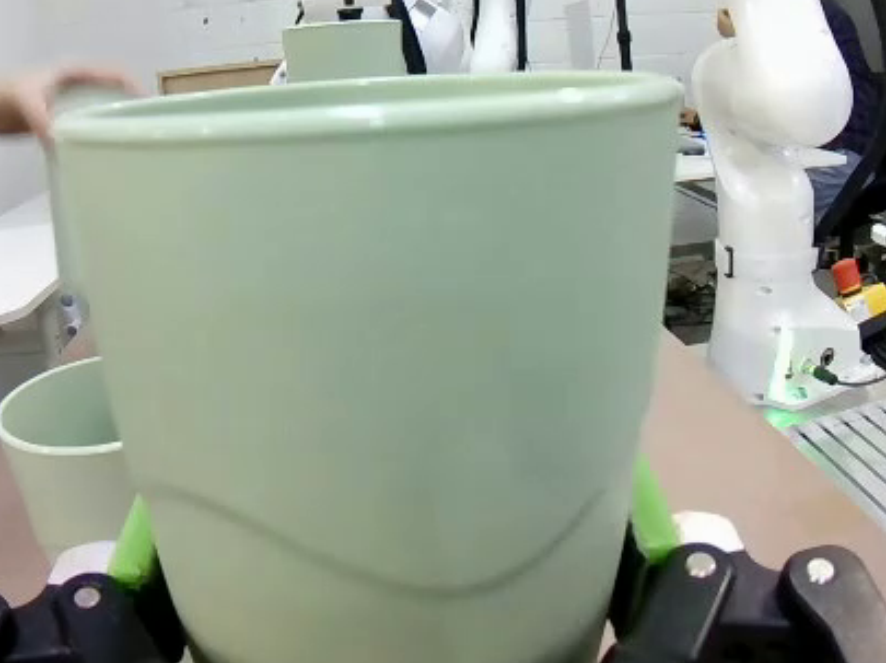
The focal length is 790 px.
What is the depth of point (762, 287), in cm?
77.3
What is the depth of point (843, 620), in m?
0.08
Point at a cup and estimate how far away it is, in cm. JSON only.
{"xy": [375, 294], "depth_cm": 7.1}
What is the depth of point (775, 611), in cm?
8.6
